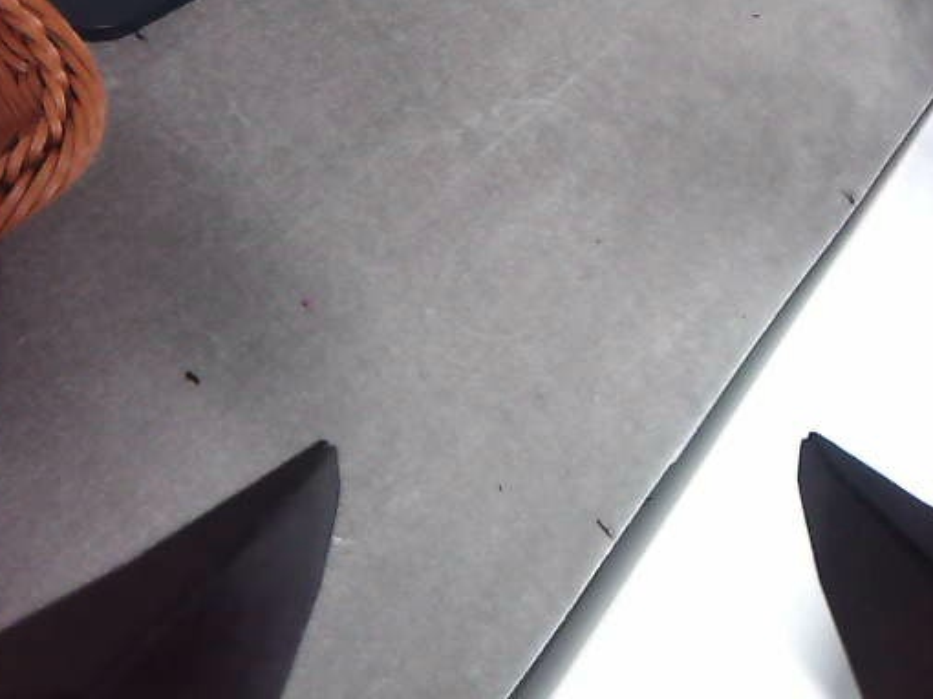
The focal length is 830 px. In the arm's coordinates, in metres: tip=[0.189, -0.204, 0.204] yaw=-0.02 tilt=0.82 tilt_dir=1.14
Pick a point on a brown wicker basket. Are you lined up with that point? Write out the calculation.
Brown wicker basket: pixel (39, 96)
Spot straight below the gripper: (360, 536)
Error right in the picture ≈ -0.105 m
Error up in the picture ≈ 0.104 m
Picture right, in the arm's axes = (cos(yaw), sin(yaw)) = (cos(-0.02), sin(-0.02)) = (1.000, -0.020)
Picture up, in the arm's axes = (-sin(yaw), cos(yaw)) = (0.020, 1.000)
Move = error right × picture right + error up × picture up = -0.105 × (1.000, -0.020) + 0.104 × (0.020, 1.000) = (-0.103, 0.106) m
Goal = tip + move = (0.189, -0.204) + (-0.103, 0.106) = (0.086, -0.098) m
Distance to move = √((-0.103)² + 0.106²) = 0.148 m
Lined up (within 0.02 m)? 0.148 ≥ 0.02, so no
